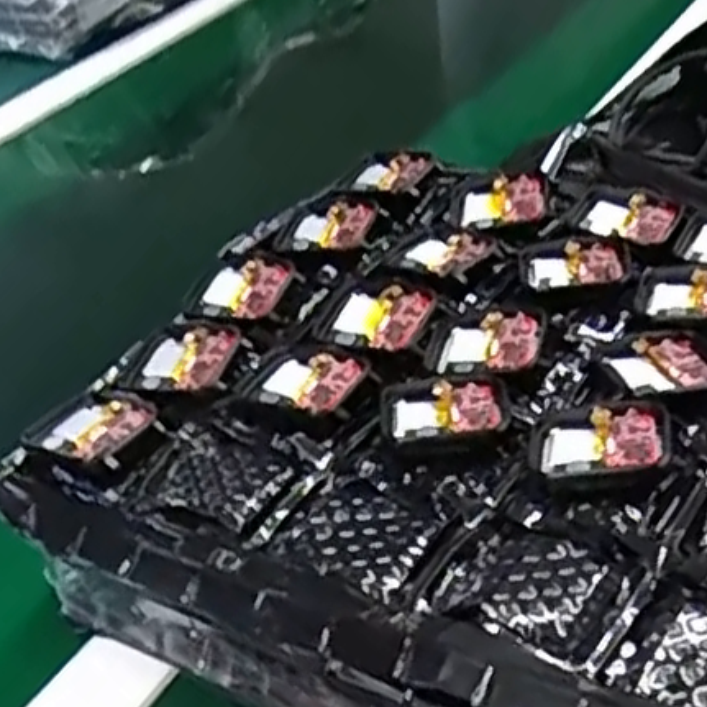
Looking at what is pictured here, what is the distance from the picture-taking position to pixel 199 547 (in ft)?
1.07

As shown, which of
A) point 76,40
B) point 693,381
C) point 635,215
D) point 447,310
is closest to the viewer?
point 693,381

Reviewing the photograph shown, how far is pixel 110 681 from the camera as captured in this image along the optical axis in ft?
1.52

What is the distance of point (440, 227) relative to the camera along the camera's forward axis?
475mm

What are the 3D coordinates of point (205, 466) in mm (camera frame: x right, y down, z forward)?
(-49, 38, 358)

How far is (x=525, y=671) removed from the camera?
0.26 metres

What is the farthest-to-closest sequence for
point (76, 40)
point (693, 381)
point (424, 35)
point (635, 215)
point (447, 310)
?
point (424, 35) > point (76, 40) > point (635, 215) > point (447, 310) > point (693, 381)

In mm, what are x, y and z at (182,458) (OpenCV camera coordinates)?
(-58, 36, 367)

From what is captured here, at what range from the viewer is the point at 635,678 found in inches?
10.28

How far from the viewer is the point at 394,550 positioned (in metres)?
0.32

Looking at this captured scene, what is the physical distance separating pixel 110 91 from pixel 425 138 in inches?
28.52

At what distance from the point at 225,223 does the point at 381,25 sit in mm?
378

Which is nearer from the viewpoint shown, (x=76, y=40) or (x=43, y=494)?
(x=43, y=494)

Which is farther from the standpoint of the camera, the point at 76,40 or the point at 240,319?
the point at 76,40

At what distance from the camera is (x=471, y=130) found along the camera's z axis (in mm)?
1621

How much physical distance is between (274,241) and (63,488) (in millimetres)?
152

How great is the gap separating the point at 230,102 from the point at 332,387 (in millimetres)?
814

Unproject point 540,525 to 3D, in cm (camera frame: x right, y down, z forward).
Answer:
(5.5, 5.1, 30.9)

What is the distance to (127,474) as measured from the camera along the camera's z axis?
0.37 metres

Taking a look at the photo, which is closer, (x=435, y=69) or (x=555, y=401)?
(x=555, y=401)

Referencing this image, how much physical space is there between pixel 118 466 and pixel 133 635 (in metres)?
0.07

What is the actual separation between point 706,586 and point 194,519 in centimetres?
15.6

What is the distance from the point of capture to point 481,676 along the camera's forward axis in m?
0.26
